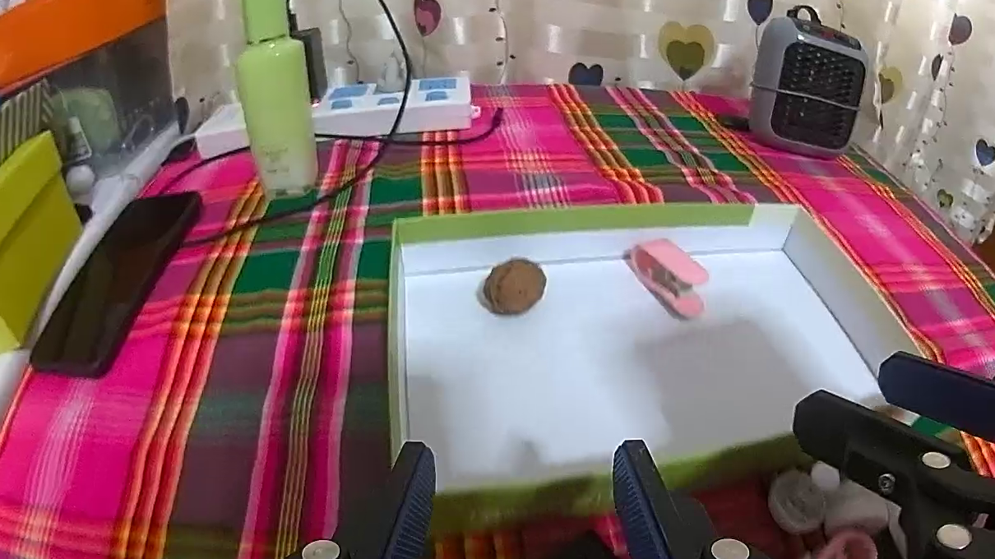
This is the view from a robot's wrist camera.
(1) On a slide of this picture viewed from its reverse side, which way from the tall pale-green bottle at <274, 98> is the pink clip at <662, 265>, right or left?
Solution: left
(2) For the pink clip to have a larger x coordinate than the tall pale-green bottle at <274, 98>, which way must the x-axis increase across the image: left or right?
Solution: right
(3) Taking the top-left corner as the origin, which would have the maximum y pixel coordinate, the pink clip or the tall pale-green bottle at <274, 98>?
Solution: the pink clip
